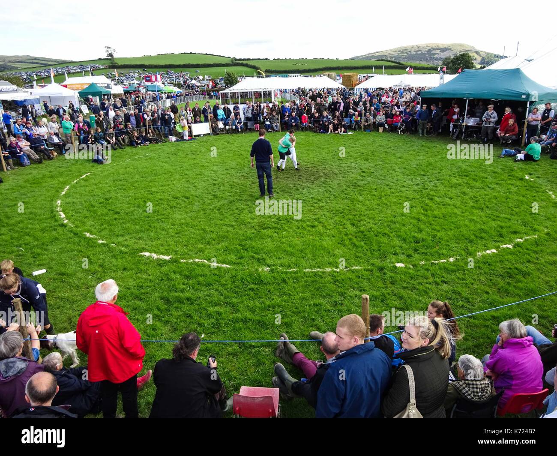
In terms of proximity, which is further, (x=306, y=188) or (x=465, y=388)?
(x=306, y=188)

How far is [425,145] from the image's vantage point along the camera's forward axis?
17281 mm

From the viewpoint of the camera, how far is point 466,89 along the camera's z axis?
18203 millimetres

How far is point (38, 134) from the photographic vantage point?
57.0 feet

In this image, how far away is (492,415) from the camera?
12.6 ft

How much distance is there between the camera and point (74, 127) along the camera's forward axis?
763 inches

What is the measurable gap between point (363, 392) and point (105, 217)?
9235 mm

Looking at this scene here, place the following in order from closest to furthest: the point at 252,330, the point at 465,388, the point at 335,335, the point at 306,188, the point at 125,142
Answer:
the point at 465,388 → the point at 335,335 → the point at 252,330 → the point at 306,188 → the point at 125,142

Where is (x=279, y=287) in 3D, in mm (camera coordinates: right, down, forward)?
(28, 1105, 6922)

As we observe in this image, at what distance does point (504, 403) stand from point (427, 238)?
15.7 ft

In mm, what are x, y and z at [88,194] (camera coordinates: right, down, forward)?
(-6221, -1099, 12234)

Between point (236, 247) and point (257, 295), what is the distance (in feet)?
6.34

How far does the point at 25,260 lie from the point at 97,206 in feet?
10.6

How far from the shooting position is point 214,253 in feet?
26.8

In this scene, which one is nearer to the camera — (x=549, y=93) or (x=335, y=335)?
(x=335, y=335)

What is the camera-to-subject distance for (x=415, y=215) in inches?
381

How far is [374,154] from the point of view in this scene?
16.1 m

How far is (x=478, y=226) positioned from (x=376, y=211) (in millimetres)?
2452

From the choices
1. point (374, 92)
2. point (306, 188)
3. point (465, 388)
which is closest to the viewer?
point (465, 388)

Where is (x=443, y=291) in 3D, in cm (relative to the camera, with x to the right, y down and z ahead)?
(293, 112, 664)

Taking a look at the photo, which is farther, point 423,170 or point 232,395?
point 423,170

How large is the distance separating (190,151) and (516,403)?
53.8 ft

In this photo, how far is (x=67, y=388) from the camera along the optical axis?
4273 mm
